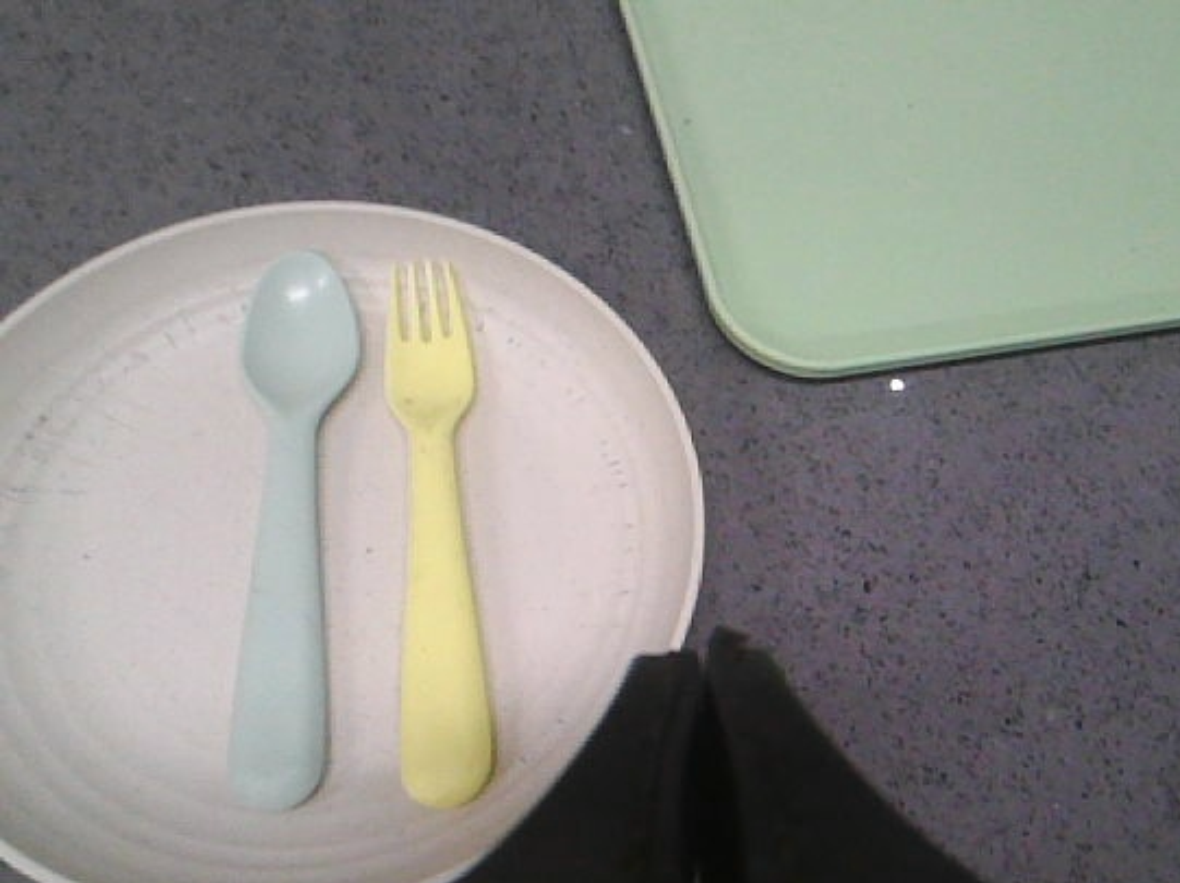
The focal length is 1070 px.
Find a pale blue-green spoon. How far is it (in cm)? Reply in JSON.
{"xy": [302, 328], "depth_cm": 31.4}
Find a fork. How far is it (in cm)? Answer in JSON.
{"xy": [448, 720], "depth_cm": 26.8}
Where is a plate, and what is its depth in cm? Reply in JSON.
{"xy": [134, 437], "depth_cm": 30.2}
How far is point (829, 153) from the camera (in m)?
0.387
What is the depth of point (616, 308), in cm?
34.8
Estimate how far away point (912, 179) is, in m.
0.386
